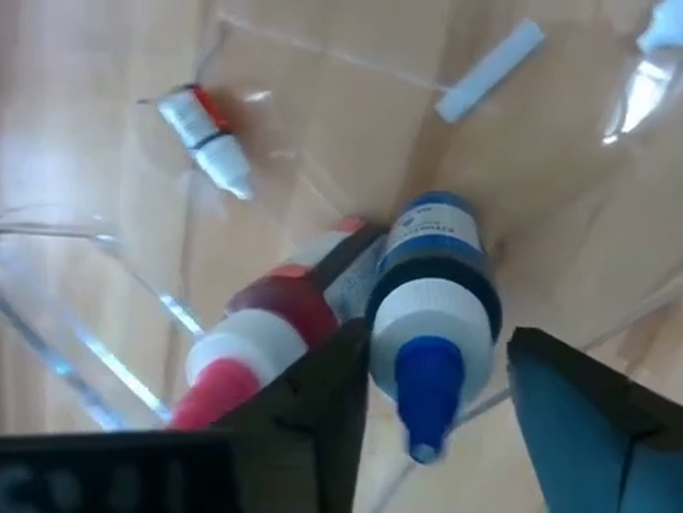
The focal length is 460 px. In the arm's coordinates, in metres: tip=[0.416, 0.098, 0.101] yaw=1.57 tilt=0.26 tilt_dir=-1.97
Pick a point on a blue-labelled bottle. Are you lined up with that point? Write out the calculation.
Blue-labelled bottle: pixel (434, 312)
Where the gripper would land: (445, 341)
Offset right in the image ≈ -0.001 m
Offset up in the image ≈ 0.012 m
Image right, in the arm's axes = (cos(yaw), sin(yaw)) = (cos(1.57), sin(1.57)) = (0.001, 1.000)
Image up, in the arm's axes = (-sin(yaw), cos(yaw)) = (-1.000, 0.001)
Move = offset right × image right + offset up × image up = -0.001 × (0.001, 1.000) + 0.012 × (-1.000, 0.001) = (-0.012, -0.001) m
Target = tip + move = (0.416, 0.098) + (-0.012, -0.001) = (0.404, 0.097) m
Distance to move = √((-0.012)² + (-0.001)²) = 0.012 m
Lined up (within 0.02 m)? 0.012 < 0.02, so yes
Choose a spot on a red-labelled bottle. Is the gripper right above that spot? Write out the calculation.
Red-labelled bottle: pixel (286, 314)
Where the gripper would land: (445, 341)
Offset right in the image ≈ -0.039 m
Offset up in the image ≈ 0.005 m
Image right, in the arm's axes = (cos(yaw), sin(yaw)) = (cos(1.57), sin(1.57)) = (0.001, 1.000)
Image up, in the arm's axes = (-sin(yaw), cos(yaw)) = (-1.000, 0.001)
Move = offset right × image right + offset up × image up = -0.039 × (0.001, 1.000) + 0.005 × (-1.000, 0.001) = (-0.005, -0.039) m
Target = tip + move = (0.416, 0.098) + (-0.005, -0.039) = (0.411, 0.059) m
Distance to move = √((-0.005)² + (-0.039)²) = 0.039 m
Lined up (within 0.02 m)? 0.039 ≥ 0.02, so no
